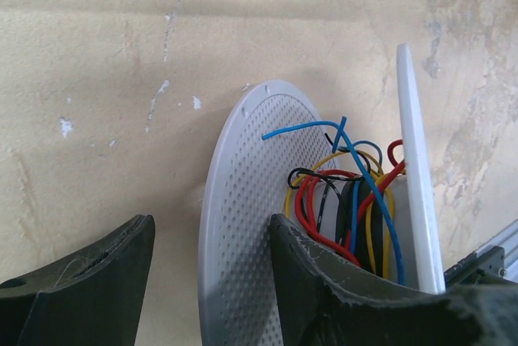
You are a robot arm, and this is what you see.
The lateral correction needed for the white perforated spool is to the right.
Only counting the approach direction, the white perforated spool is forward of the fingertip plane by 2.5 centimetres.
